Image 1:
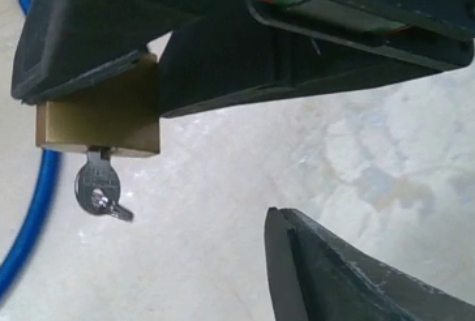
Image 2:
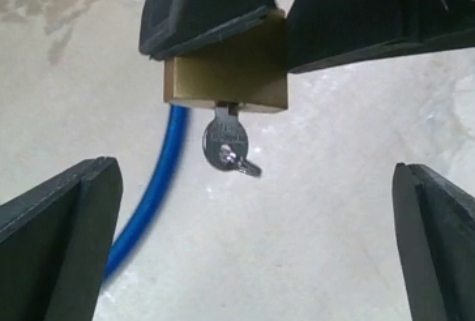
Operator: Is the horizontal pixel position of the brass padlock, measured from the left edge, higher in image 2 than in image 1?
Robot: Yes
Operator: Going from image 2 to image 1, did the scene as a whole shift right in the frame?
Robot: No
